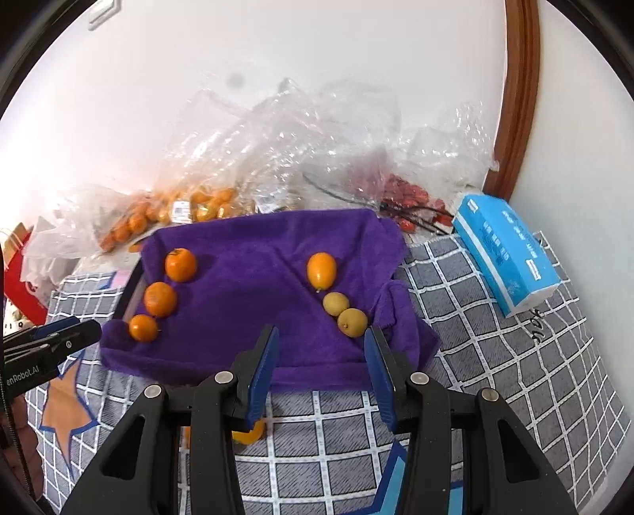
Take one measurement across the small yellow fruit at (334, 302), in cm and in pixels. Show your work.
Actual size ≈ 2.3 cm
Edges: (325, 310), (344, 295)
Size in the image = sqrt((344 - 325)^2 + (310 - 295)^2) = 24 px
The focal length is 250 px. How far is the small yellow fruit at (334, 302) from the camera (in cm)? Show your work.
Depth = focal length * actual size / size in the image = 250 * 2.3 / 24 = 24.0 cm
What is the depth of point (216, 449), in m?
0.045
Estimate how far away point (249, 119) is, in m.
0.312
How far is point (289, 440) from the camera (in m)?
0.164
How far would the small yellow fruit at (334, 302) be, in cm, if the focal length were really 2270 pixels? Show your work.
Depth = focal length * actual size / size in the image = 2270 * 2.3 / 24 = 217.5 cm
